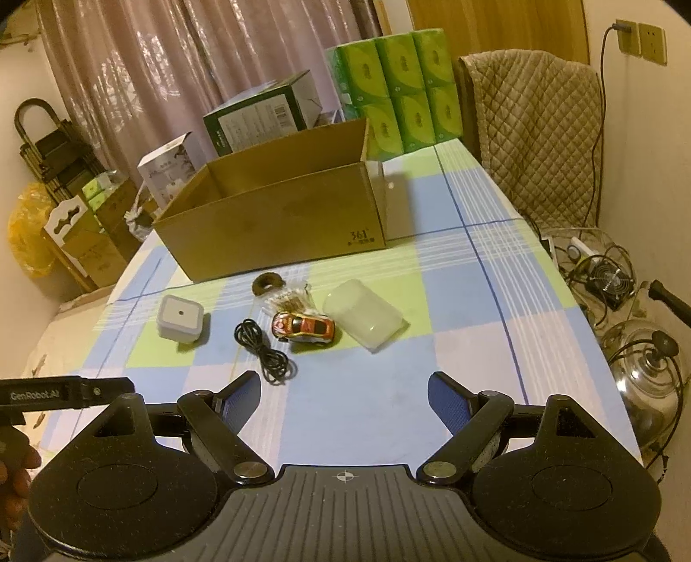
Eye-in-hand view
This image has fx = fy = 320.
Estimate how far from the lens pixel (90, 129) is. Maybe 1378 mm.
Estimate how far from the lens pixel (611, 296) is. Maybe 582 mm.
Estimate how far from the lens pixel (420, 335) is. Maybe 322 mm.
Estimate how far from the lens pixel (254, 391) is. Maybe 117 mm.
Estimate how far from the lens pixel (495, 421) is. Maybe 74 mm.
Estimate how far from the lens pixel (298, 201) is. Maybe 387 mm.
